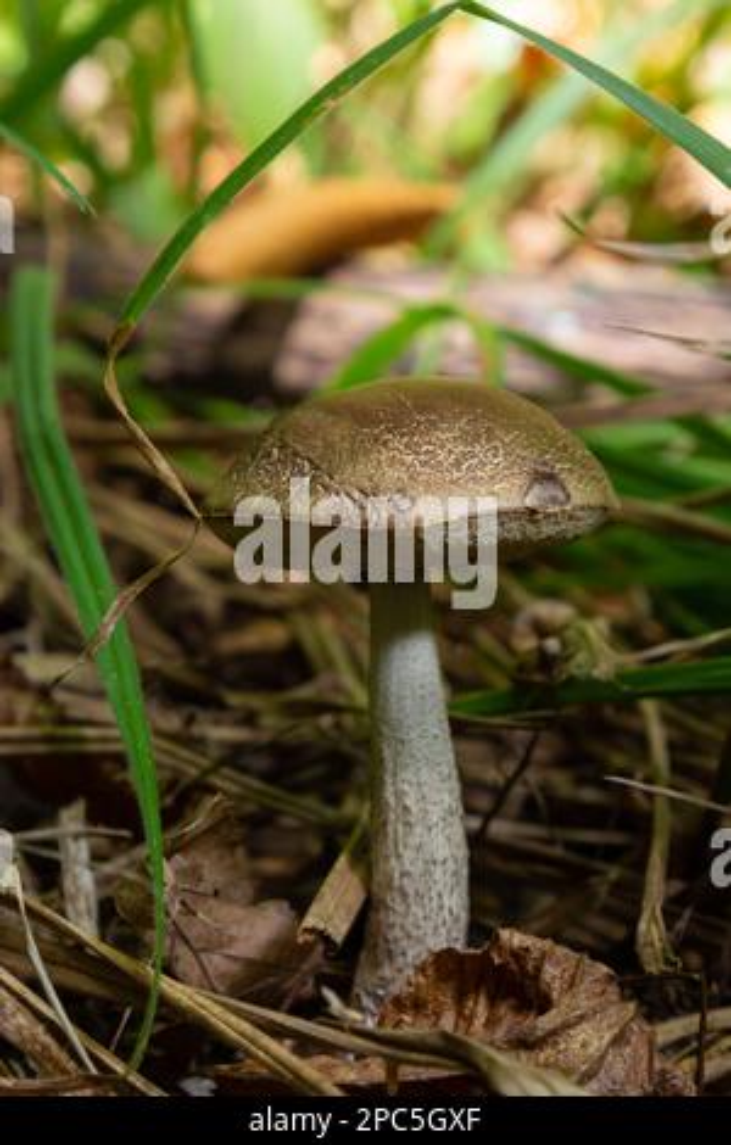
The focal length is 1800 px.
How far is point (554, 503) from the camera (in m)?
0.26
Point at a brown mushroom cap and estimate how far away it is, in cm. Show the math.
Location: (430, 456)
Endpoints: (244, 456), (605, 476)
Size in pixels = sqrt((605 - 244)**2 + (476 - 456)**2) = 362 px
Real size ~ 5.3 cm
Distance from the camera = focal length * real size / size in pixels = 1800 * 5.3 / 362 = 26.4 cm
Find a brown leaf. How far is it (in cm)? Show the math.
Location: (539, 1012)
Endpoints: (415, 970), (690, 1085)
Size in pixels = sqrt((690 - 415)**2 + (1085 - 970)**2) = 298 px
Real size ~ 4.6 cm
Distance from the camera = focal length * real size / size in pixels = 1800 * 4.6 / 298 = 27.8 cm
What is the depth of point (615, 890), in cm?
32.0
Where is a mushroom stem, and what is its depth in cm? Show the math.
Location: (410, 800)
Endpoints: (376, 1009), (405, 585)
Size in pixels = sqrt((405 - 376)**2 + (1009 - 585)**2) = 425 px
Real size ~ 7.0 cm
Distance from the camera = focal length * real size / size in pixels = 1800 * 7.0 / 425 = 29.6 cm
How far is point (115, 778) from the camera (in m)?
0.33
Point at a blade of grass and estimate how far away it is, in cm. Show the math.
Location: (84, 566)
Endpoints: (18, 274), (142, 1056)
Size in pixels = sqrt((142 - 18)**2 + (1056 - 274)**2) = 792 px
Real size ~ 14.3 cm
Distance from the camera = focal length * real size / size in pixels = 1800 * 14.3 / 792 = 32.5 cm
